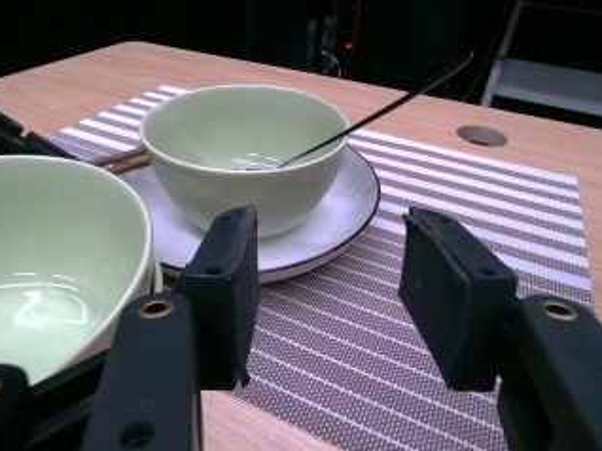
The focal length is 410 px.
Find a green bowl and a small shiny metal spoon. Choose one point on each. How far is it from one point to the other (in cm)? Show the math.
Green bowl: at (27, 260), depth ≈ 18.0 cm
Small shiny metal spoon: at (462, 61), depth ≈ 19.5 cm
Offset across the image ≈ 21.9 cm
Depth offset = 19.5 - 18.0 = 1.5 cm
Distance = √(offset across the image² + depth offset²) = √(21.9² + 1.5²) = 22.0 cm
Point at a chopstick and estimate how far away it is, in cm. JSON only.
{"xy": [122, 162], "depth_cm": 28.4}
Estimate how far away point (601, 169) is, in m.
0.37
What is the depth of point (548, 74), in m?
1.56
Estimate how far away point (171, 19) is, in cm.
140.1
